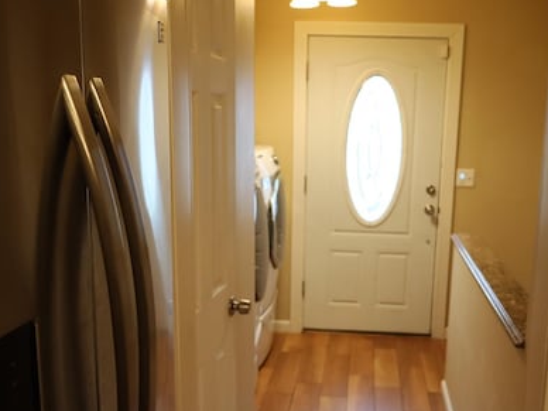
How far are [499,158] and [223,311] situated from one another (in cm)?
281

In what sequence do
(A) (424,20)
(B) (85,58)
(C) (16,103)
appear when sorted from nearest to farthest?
(C) (16,103) → (B) (85,58) → (A) (424,20)

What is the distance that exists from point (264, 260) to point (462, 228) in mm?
1541

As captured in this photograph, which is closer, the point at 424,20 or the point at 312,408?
the point at 312,408

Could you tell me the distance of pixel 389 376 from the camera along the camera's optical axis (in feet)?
12.4

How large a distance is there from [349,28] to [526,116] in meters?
1.34

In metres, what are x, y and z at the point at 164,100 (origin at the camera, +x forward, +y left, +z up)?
(1.17, 0.20, 0.19)

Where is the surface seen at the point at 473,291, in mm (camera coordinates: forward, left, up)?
(2687, -903, -389)

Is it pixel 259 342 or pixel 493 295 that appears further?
pixel 259 342

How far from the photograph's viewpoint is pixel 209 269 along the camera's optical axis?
5.99ft

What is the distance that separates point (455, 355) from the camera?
10.4ft

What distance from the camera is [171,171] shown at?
1.42 meters

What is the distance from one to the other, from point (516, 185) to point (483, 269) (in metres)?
1.81

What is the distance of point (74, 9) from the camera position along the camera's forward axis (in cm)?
80

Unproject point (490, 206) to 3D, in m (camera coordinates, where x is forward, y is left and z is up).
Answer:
(4.18, -1.52, -0.01)

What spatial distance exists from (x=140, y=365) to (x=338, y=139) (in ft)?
11.8

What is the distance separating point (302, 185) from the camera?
4.38 metres

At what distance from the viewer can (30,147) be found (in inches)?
27.3

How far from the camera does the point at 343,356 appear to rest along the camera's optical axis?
4105 millimetres

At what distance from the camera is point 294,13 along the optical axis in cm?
418

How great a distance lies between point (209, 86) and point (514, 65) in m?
2.93

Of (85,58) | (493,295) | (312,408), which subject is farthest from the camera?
(312,408)

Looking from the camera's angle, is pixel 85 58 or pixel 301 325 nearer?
pixel 85 58
